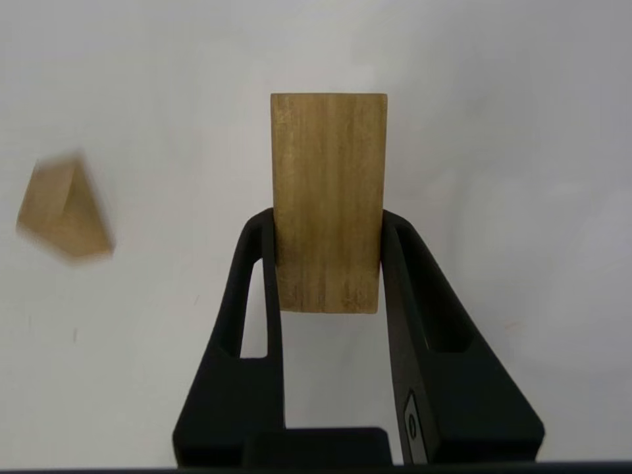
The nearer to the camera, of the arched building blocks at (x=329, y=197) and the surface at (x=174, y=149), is the arched building blocks at (x=329, y=197).
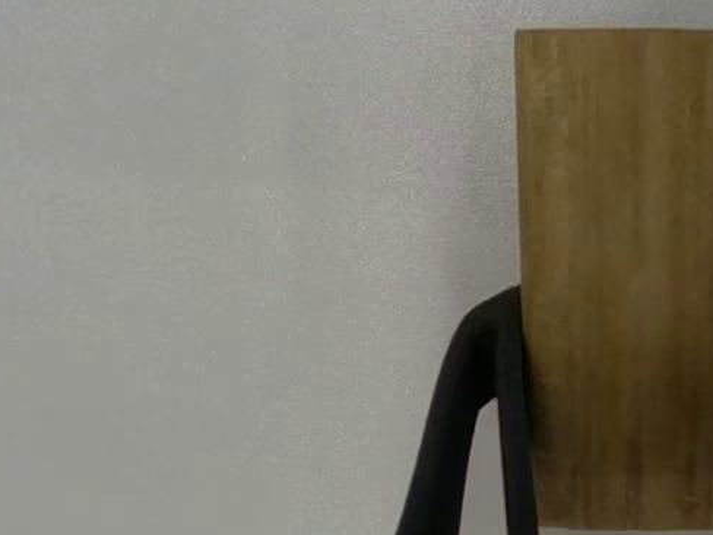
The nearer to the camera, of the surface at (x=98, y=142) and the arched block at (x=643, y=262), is the arched block at (x=643, y=262).
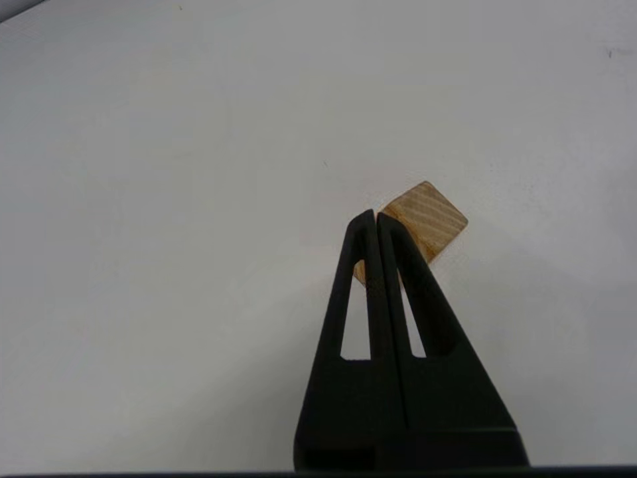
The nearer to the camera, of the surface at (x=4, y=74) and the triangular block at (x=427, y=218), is the triangular block at (x=427, y=218).
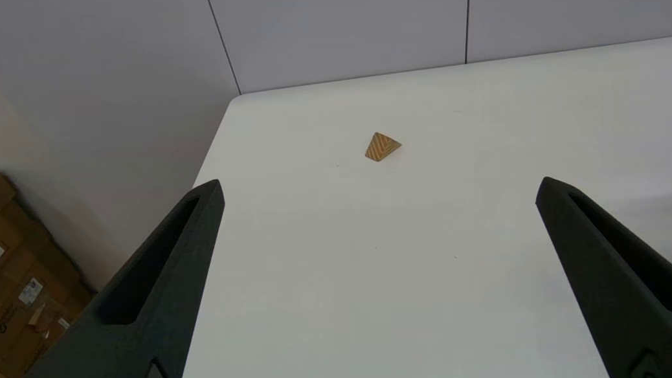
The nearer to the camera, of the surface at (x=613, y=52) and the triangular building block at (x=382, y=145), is the triangular building block at (x=382, y=145).
